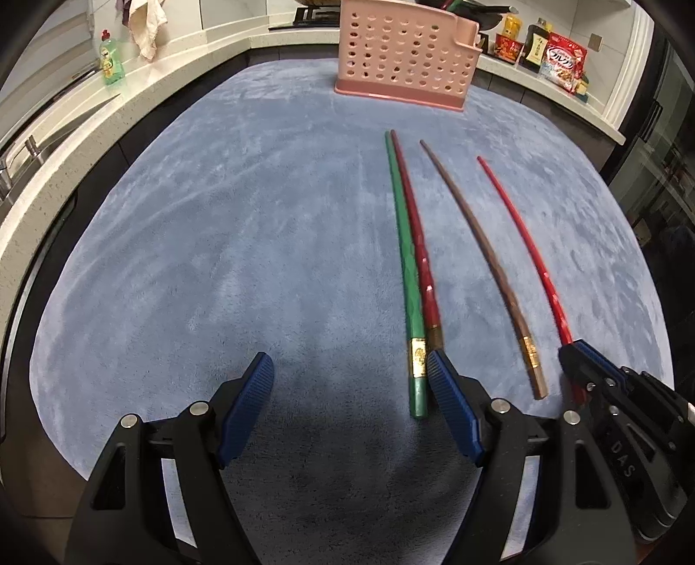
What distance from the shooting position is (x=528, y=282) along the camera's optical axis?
6.19 inches

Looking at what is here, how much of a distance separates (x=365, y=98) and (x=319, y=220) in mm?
236

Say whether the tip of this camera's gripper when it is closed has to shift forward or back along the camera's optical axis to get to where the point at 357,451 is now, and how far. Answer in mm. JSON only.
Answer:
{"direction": "back", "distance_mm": 27}

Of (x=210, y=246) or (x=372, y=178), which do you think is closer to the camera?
(x=210, y=246)

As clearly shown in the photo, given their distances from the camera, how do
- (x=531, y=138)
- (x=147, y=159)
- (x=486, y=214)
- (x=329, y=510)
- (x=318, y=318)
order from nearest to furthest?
(x=329, y=510), (x=318, y=318), (x=486, y=214), (x=147, y=159), (x=531, y=138)

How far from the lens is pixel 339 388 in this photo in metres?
0.118

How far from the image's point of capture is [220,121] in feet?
0.789

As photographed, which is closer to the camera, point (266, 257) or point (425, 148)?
point (266, 257)

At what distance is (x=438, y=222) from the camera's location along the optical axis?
0.175 meters

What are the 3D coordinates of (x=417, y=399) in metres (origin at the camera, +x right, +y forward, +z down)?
(0.032, 0.114, 0.055)

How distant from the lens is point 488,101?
36.0cm

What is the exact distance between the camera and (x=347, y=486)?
9.5cm

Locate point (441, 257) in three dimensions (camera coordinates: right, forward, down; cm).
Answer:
(5.9, 16.0, -1.6)

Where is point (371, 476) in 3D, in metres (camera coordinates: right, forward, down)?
(0.010, 0.097, 0.088)

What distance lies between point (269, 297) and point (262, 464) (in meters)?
0.085

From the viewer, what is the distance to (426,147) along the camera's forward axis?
224 mm

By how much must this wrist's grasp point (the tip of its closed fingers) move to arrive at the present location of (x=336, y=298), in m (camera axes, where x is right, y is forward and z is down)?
(-0.006, 0.010, -0.026)

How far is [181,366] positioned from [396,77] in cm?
37.4

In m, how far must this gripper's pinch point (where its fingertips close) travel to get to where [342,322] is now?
0.015

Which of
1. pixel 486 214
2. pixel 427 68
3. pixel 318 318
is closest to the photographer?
pixel 318 318

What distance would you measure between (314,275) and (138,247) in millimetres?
135

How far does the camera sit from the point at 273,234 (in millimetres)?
159

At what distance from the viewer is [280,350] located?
12.5 centimetres

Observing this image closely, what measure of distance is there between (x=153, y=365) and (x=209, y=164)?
0.561 ft

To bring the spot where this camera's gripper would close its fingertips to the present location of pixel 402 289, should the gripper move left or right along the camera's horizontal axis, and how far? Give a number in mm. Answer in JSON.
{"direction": "right", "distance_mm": 30}

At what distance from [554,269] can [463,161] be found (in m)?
0.131

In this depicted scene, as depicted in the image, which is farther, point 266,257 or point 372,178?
point 372,178
